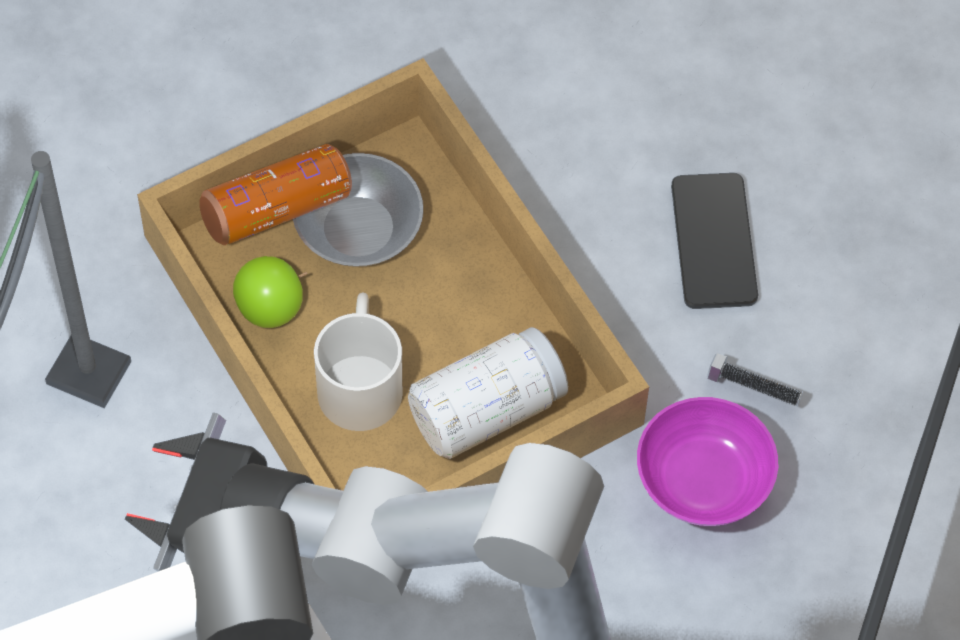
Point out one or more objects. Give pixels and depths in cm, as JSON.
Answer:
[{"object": "jar", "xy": [487, 392], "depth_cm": 251.8}]

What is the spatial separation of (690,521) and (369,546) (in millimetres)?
464

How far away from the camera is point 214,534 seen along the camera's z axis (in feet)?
6.088

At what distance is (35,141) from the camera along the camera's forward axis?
272.4cm

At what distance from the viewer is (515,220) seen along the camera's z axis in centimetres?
261.1

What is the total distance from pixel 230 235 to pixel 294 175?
81mm

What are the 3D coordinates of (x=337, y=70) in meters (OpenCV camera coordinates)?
(-0.137, -0.241, 2.767)

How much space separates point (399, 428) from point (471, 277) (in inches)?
6.67

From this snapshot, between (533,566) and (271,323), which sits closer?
(533,566)

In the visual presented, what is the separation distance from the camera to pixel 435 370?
260.8 cm

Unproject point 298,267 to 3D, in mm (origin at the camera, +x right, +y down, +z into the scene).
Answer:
(-168, -49, 2658)

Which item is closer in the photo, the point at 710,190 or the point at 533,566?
the point at 533,566

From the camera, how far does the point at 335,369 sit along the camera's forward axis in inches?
102.47

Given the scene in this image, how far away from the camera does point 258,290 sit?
2.575 meters

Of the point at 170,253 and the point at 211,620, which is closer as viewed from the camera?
the point at 211,620

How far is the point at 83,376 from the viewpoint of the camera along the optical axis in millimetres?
2587

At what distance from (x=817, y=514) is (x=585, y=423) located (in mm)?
226

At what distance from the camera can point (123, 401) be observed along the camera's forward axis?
2.592 meters
